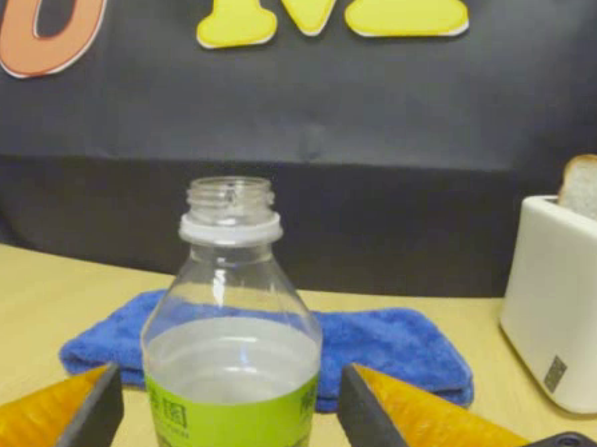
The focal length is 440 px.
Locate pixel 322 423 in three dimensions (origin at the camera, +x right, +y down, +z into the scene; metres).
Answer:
(0.024, 0.178, 0.303)

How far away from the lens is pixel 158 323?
0.13 meters

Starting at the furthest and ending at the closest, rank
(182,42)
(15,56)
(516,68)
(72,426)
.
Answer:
(15,56) → (182,42) → (516,68) → (72,426)

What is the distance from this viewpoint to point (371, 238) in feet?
1.70

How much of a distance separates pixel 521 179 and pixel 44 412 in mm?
495

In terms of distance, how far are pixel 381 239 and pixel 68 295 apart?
0.41m

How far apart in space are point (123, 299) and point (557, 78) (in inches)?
24.21

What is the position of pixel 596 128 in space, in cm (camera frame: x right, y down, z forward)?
(35.7, -11.4, 40.4)

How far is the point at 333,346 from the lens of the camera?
367 mm

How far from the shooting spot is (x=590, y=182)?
1.028 feet

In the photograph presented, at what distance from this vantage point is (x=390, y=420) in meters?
0.11

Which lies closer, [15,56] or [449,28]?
[449,28]

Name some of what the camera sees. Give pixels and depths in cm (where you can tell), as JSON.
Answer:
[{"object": "water bottle", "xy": [231, 392]}, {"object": "blue cloth", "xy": [382, 340], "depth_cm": 37.0}]

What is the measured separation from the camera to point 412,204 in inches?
19.35

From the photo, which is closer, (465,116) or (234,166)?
(465,116)

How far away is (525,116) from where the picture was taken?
428 millimetres

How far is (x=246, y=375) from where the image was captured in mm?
121

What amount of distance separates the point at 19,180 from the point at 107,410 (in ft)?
2.28
